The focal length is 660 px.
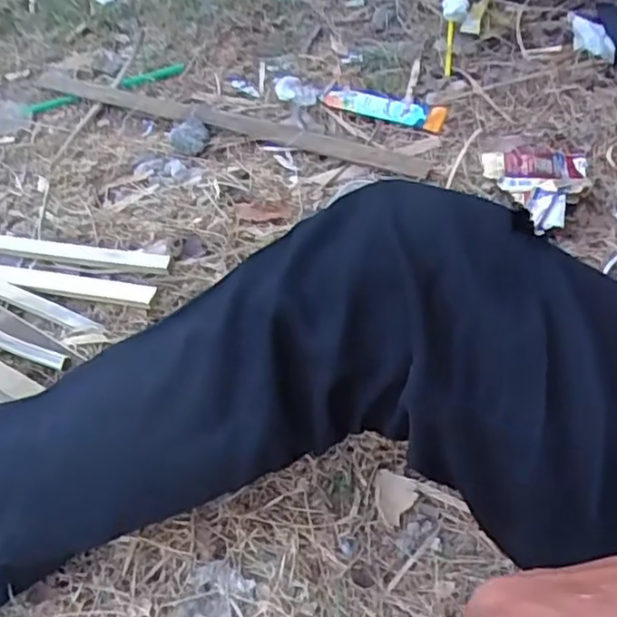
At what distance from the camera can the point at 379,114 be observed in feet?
2.428

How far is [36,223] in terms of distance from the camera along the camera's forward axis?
0.684 metres

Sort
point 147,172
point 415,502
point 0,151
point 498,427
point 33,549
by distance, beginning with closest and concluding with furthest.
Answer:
point 498,427 → point 33,549 → point 415,502 → point 147,172 → point 0,151

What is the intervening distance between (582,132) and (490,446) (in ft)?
1.621

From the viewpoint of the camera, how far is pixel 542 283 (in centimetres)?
32.6

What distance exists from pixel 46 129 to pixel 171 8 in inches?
11.19

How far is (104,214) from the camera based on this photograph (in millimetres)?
687

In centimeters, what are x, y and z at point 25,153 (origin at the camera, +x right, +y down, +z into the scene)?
(-33.4, -18.3, 77.8)

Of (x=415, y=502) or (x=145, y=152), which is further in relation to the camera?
(x=145, y=152)

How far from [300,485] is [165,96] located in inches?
21.46

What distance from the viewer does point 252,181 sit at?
0.693 metres

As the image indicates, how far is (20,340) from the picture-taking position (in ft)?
1.881

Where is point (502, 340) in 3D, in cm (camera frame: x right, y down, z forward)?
(9.5, 1.6, 32.1)

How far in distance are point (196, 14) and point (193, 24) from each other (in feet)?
0.078

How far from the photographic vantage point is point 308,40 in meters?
0.864

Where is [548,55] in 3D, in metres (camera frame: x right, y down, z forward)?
(0.284, -0.299, 0.778)

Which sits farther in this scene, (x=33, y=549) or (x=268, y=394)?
(x=33, y=549)

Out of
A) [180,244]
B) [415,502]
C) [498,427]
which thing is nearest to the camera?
[498,427]

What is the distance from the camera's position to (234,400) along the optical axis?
36.7 centimetres

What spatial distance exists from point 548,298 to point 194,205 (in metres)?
0.435

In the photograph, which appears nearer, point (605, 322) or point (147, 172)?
point (605, 322)

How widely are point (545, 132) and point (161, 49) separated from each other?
1.682 feet

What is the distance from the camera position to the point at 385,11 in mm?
893
